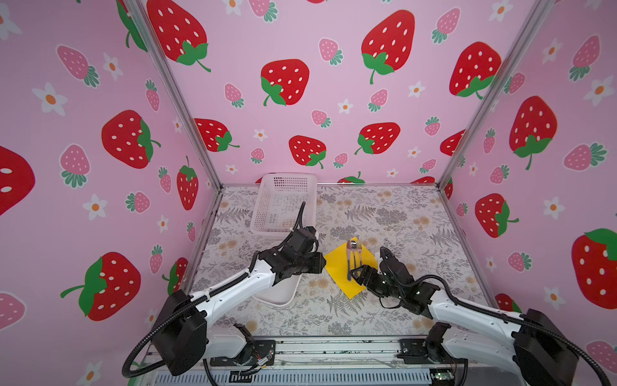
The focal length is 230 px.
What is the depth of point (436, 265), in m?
0.954
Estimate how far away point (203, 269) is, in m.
0.945
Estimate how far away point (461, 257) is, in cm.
98.0
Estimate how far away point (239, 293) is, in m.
0.490
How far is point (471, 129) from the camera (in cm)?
100.8
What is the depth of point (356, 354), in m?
0.764
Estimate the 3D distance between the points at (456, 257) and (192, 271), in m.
1.107
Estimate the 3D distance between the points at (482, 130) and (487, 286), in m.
0.644
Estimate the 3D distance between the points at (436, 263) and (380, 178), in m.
0.513
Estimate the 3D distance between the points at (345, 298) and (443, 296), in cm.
37.7
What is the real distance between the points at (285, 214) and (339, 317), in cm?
51.3
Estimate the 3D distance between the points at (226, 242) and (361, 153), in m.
0.748
